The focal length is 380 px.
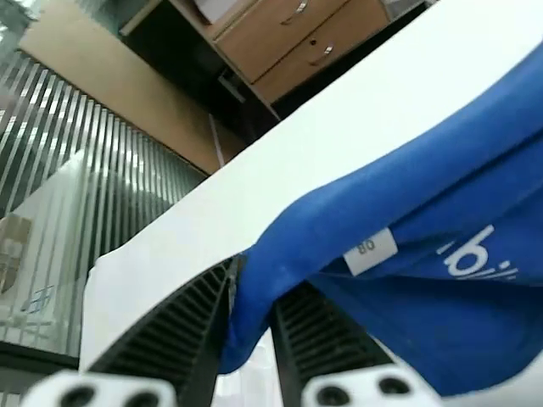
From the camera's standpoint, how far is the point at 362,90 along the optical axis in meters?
0.52

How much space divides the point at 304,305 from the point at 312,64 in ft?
5.15

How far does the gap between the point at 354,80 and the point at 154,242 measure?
0.41m

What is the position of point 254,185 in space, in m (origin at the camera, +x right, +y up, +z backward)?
(-0.024, 0.028, -0.563)

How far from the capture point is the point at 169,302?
101 mm

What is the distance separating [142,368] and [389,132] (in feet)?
1.43

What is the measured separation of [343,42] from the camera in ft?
4.84

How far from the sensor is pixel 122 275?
0.66 meters

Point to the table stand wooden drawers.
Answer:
[288,35]

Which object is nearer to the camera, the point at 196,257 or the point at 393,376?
the point at 393,376

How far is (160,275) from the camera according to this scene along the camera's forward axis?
595 millimetres

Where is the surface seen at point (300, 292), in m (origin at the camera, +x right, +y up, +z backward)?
(0.009, -0.026, -0.112)

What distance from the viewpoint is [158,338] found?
0.291 feet

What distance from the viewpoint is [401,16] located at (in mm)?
1348

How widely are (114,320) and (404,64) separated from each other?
1.869ft

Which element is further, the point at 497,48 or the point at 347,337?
the point at 497,48

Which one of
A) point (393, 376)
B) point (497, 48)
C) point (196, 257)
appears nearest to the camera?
point (393, 376)

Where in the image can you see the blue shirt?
[406,247]

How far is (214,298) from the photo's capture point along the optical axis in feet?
0.35
